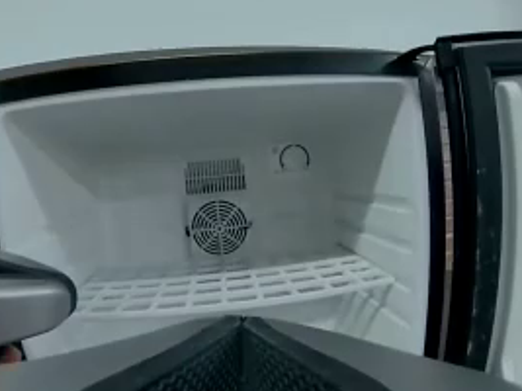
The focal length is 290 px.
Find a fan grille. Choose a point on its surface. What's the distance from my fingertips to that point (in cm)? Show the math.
Where the fingertips would meet: at (235, 307), depth ≈ 10.7 cm
Fan grille: at (219, 225), depth ≈ 42.9 cm
Ahead = object depth - fingertip depth = 42.9 - 10.7 = 32.2 cm
Right of the fingertips ≈ -4.3 cm
Down from the fingertips ≈ 3.1 cm
Straight-line distance = √(ahead² + right² + down²) = √(32.2² + (-4.3)² + 3.1²) = 32.6 cm
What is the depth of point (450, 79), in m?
0.20
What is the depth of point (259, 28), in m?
0.67
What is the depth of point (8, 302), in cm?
10.3
